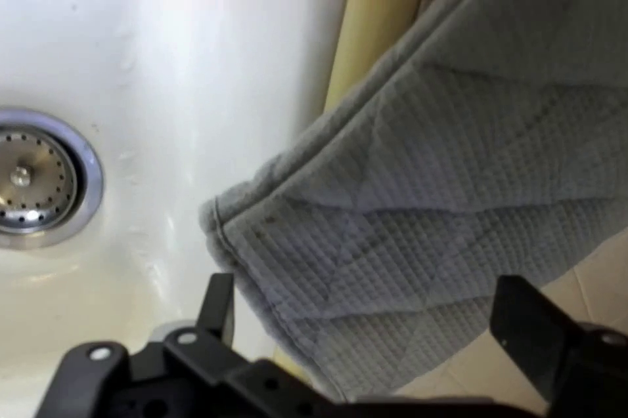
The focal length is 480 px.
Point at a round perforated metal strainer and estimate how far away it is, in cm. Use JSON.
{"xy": [15, 176], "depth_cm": 35.6}
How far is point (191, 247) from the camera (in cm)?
38.5
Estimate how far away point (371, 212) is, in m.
0.174
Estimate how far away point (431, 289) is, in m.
0.203
